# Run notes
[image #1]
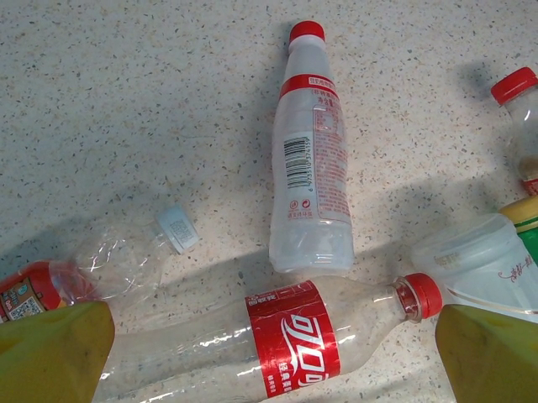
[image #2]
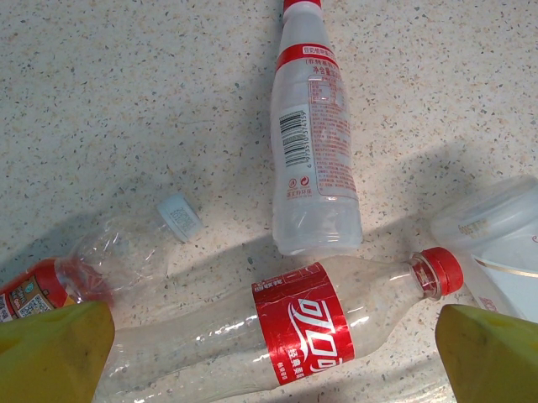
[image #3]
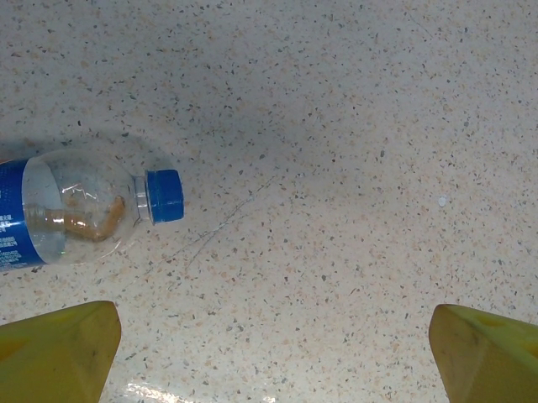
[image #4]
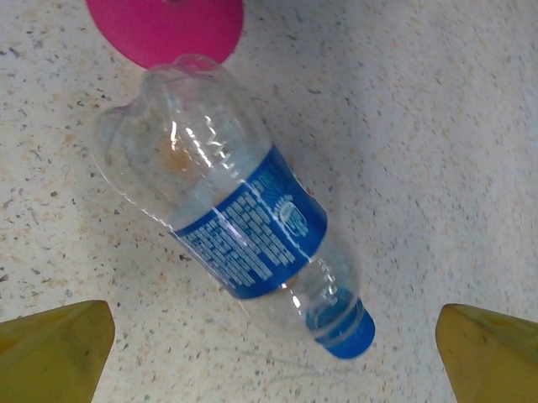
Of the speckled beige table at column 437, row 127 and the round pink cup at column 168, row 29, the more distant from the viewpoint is the speckled beige table.
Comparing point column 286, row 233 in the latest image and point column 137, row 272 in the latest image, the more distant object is point column 137, row 272 in the latest image.
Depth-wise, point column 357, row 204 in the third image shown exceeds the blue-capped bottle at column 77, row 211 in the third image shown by 0.083 metres.
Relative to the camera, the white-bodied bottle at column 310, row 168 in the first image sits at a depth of 0.212 metres.
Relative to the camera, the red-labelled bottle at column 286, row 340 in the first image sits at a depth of 0.183 metres.
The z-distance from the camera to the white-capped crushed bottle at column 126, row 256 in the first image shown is 0.240 metres.
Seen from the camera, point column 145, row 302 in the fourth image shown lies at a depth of 0.155 metres.
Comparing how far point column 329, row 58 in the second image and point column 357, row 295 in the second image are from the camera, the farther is point column 329, row 58 in the second image.
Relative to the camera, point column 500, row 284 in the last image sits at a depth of 0.265 metres.
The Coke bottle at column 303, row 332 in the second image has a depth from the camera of 0.174 metres.
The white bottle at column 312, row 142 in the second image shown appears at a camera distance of 0.198 metres.
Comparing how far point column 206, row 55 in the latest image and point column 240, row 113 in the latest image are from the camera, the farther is point column 206, row 55 in the latest image.
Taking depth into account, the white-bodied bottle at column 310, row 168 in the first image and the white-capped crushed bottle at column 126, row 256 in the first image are 0.148 metres apart.
